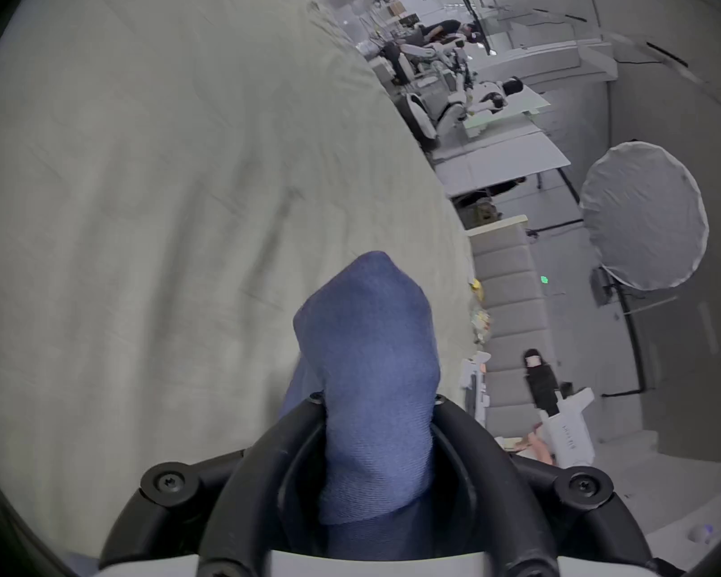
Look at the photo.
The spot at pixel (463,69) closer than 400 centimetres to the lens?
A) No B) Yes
B

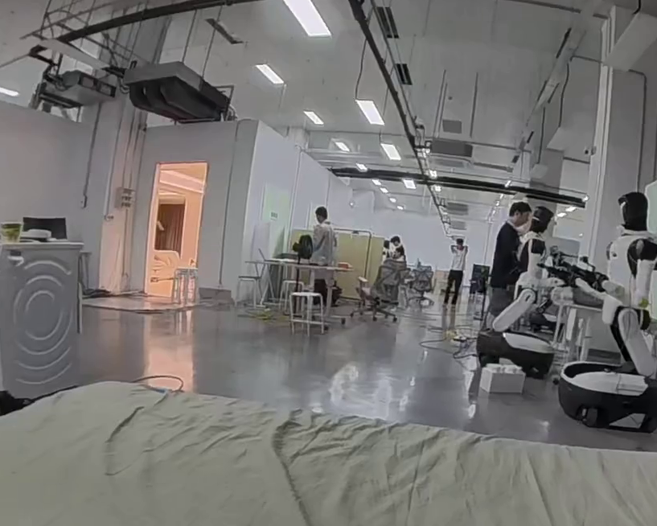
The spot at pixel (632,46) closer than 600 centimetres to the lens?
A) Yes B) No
A

